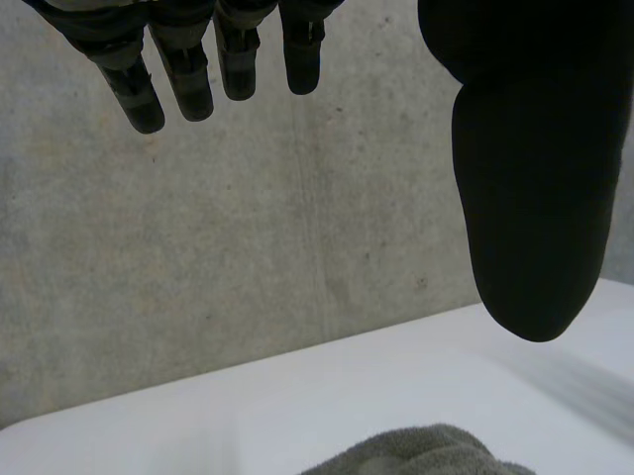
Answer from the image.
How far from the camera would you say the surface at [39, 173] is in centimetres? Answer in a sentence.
The range from the camera to the surface at [39, 173] is 57.3 centimetres.

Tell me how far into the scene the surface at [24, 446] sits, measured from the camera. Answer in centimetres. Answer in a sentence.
Relative to the camera, the surface at [24, 446] sits at a depth of 54.4 centimetres.

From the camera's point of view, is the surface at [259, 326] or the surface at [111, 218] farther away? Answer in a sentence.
Between the surface at [111, 218] and the surface at [259, 326], the object deeper in the scene is the surface at [259, 326].

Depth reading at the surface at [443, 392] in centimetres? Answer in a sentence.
The distance between the camera and the surface at [443, 392] comes out to 58.1 centimetres.

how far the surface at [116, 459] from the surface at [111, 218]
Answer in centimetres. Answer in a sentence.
Measured point to point, the surface at [116, 459] and the surface at [111, 218] are 34.3 centimetres apart.

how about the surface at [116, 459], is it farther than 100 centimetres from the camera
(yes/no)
no

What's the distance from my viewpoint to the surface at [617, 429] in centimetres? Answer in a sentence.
From the viewpoint of this photo, the surface at [617, 429] is 51.5 centimetres away.

